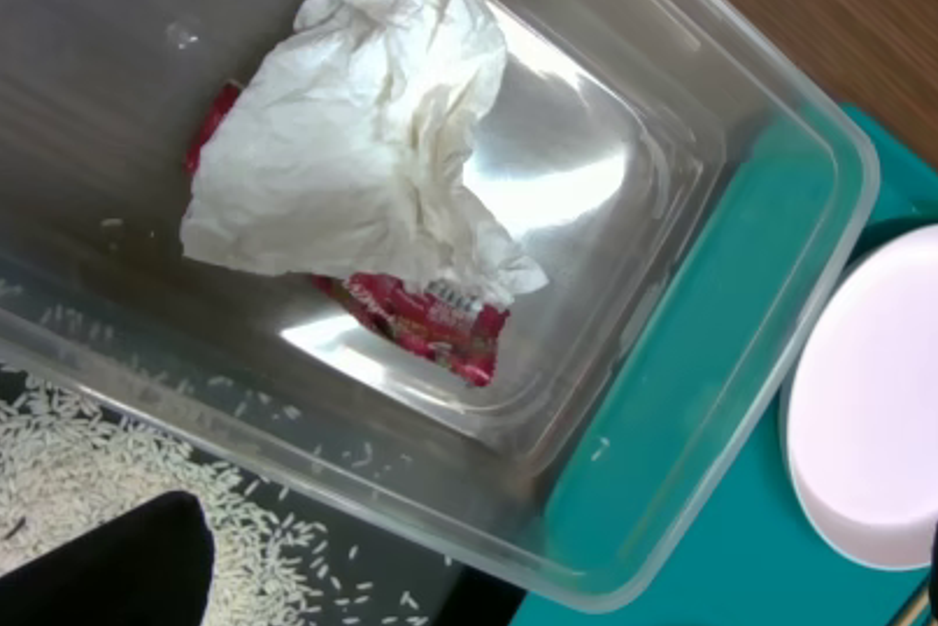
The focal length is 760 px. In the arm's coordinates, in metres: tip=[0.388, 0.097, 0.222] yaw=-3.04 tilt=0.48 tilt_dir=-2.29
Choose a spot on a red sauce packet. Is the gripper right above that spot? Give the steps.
Red sauce packet: pixel (441, 324)
Where the gripper would land: (388, 294)
Offset right in the image ~ 0.019 m
Offset up in the image ~ -0.013 m
Image right, in the arm's axes = (cos(yaw), sin(yaw)) = (cos(-3.04), sin(-3.04)) = (-0.995, -0.101)
Image up, in the arm's axes = (-sin(yaw), cos(yaw)) = (0.101, -0.995)
Move = offset right * image right + offset up * image up = 0.019 * (-0.995, -0.101) + (-0.013) * (0.101, -0.995) = (-0.020, 0.011) m
Target = tip + move = (0.388, 0.097) + (-0.020, 0.011) = (0.368, 0.108) m
Length of the move = sqrt((-0.020)**2 + 0.011**2) = 0.023 m
Lined up (within 0.02 m)? 0.023 >= 0.02, so no
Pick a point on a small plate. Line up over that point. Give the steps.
Small plate: pixel (927, 382)
Where the gripper would land: (388, 294)
Offset right in the image ~ 0.294 m
Offset up in the image ~ -0.071 m
Image right, in the arm's axes = (cos(yaw), sin(yaw)) = (cos(-3.04), sin(-3.04)) = (-0.995, -0.101)
Image up, in the arm's axes = (-sin(yaw), cos(yaw)) = (0.101, -0.995)
Move = offset right * image right + offset up * image up = 0.294 * (-0.995, -0.101) + (-0.071) * (0.101, -0.995) = (-0.300, 0.041) m
Target = tip + move = (0.388, 0.097) + (-0.300, 0.041) = (0.088, 0.138) m
Length of the move = sqrt((-0.300)**2 + 0.041**2) = 0.303 m
Lined up before the move (within 0.02 m)? 0.303 >= 0.02, so no
